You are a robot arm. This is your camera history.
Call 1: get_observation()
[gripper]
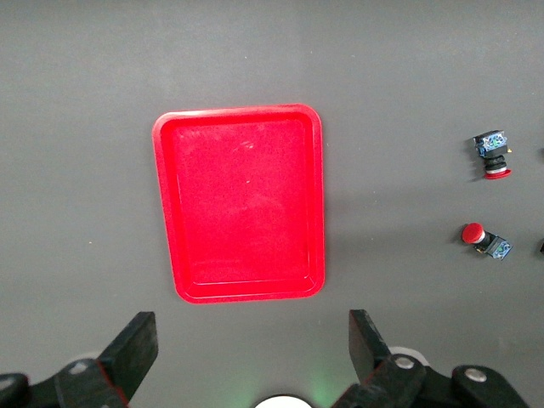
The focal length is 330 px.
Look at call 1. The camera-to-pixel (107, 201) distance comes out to 56.8 cm.
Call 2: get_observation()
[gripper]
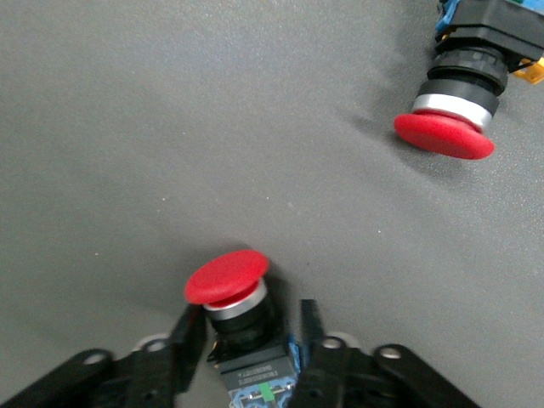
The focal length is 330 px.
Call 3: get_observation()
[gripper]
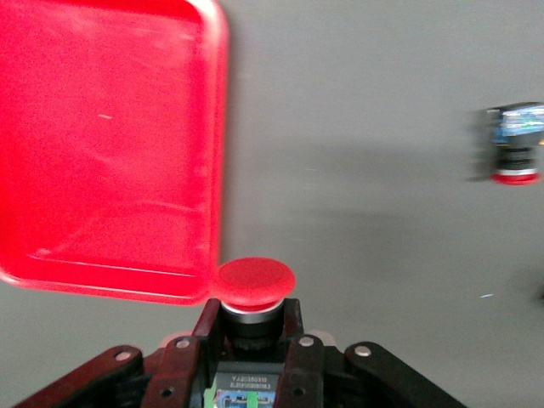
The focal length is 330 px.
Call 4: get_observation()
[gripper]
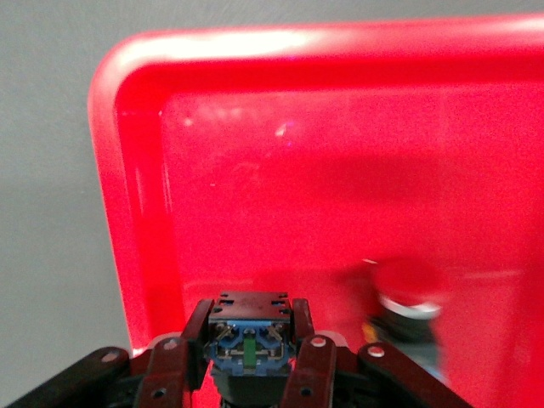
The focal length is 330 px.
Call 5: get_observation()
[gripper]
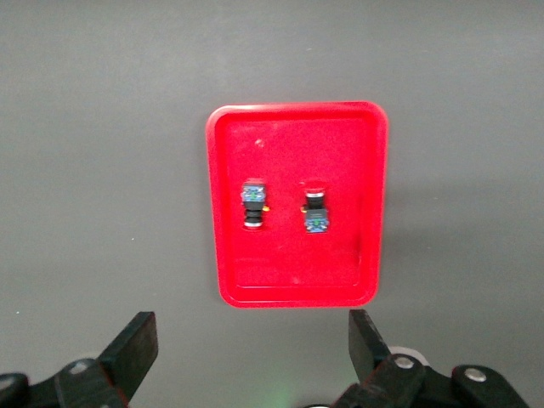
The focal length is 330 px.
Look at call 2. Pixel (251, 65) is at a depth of 14.9 cm.
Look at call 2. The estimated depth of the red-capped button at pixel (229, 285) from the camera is 13.7 cm.
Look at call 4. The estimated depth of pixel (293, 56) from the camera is 14.5 cm.
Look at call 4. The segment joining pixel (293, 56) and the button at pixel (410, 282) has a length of 13.2 cm.
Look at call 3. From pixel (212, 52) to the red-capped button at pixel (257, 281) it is 24.3 cm.
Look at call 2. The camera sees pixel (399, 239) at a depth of 16.1 cm.
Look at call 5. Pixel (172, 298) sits 59.5 cm from the camera.
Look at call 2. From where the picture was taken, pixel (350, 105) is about 15.0 cm away.
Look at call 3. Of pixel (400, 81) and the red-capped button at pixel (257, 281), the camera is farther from pixel (400, 81).
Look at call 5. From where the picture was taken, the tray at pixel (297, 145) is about 51.5 cm away.
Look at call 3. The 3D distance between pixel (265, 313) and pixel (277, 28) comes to 26.1 cm.
